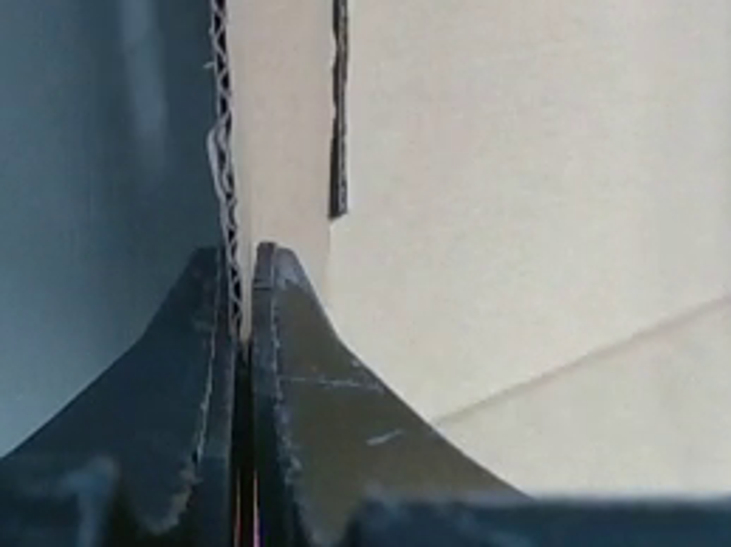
### Which one is deeper in the image, the point at (548, 21) or the point at (704, 508)?
The point at (548, 21).

### Would you say the point at (599, 362) lies more than 600 mm from where the camera is? Reply YES or NO.
NO.

### How far is it from the point at (495, 294) over to the point at (647, 119)? Give it in mm.
70 mm.

### How far from the camera would you say the point at (159, 29) is? Give it in mm.
255 mm.

### Under 700 mm from the camera, the point at (647, 119)? Reply YES or NO.
YES.

### Report the depth value at the point at (642, 148). Give it in mm.
331 mm.

### Along the viewing direction, how far away is the point at (495, 294)? Give it in mm.
315 mm.

